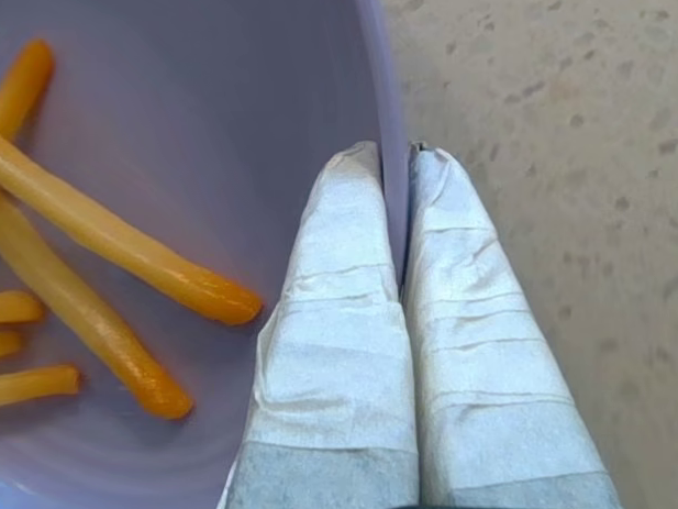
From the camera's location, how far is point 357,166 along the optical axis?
0.363ft

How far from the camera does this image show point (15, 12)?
170mm

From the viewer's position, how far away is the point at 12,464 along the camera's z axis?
0.18m

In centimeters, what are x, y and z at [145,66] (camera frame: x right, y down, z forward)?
(-4.6, -4.4, 16.2)

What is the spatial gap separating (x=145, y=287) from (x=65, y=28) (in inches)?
2.64

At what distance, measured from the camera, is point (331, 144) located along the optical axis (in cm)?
13.7

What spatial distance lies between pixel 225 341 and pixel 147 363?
19 millimetres

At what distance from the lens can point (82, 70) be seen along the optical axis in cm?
16.8

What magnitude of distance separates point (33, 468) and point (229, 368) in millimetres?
62

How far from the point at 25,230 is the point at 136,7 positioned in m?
0.06

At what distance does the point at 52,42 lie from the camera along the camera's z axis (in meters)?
0.17

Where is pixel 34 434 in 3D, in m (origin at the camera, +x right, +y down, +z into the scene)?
(-0.079, 0.047, 0.182)

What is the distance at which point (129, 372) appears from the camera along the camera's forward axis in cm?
16.4

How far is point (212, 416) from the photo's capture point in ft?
0.55

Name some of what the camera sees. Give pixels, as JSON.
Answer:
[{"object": "food sticks", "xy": [56, 218]}]
